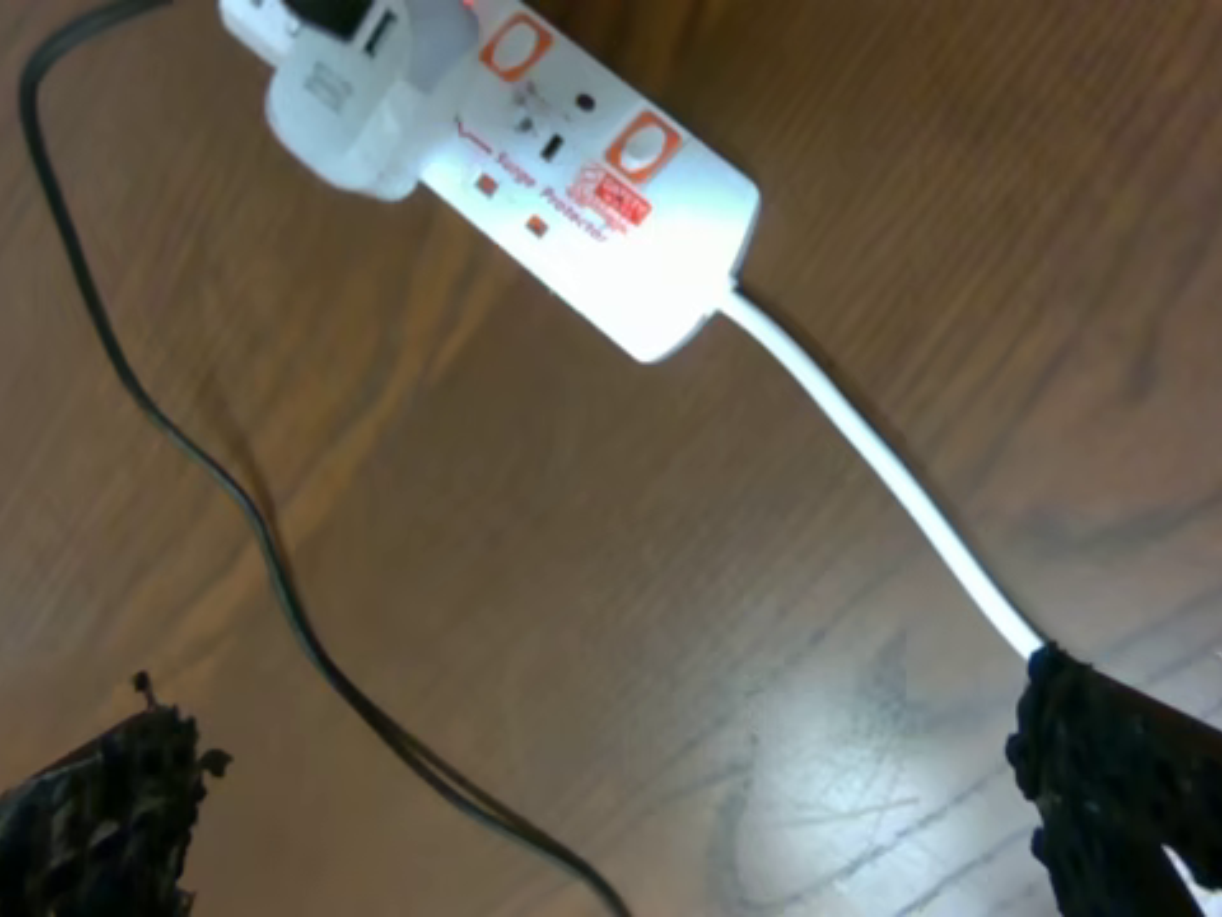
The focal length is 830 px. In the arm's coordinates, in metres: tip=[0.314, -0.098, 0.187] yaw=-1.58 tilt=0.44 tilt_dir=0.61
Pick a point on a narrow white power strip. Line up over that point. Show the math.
Narrow white power strip: pixel (571, 169)
Where the gripper would land: (730, 517)
Error right in the picture ≈ -0.048 m
Error up in the picture ≈ 0.114 m
Picture right, in the arm's axes = (cos(yaw), sin(yaw)) = (cos(-1.58), sin(-1.58)) = (-0.009, -1.000)
Picture up, in the arm's axes = (-sin(yaw), cos(yaw)) = (1.000, -0.009)
Move = error right × picture right + error up × picture up = -0.048 × (-0.009, -1.000) + 0.114 × (1.000, -0.009) = (0.114, 0.047) m
Target = tip + move = (0.314, -0.098) + (0.114, 0.047) = (0.428, -0.051) m
Distance to move = √(0.114² + 0.047²) = 0.123 m
Lined up already (within 0.02 m)? 0.123 ≥ 0.02, so no
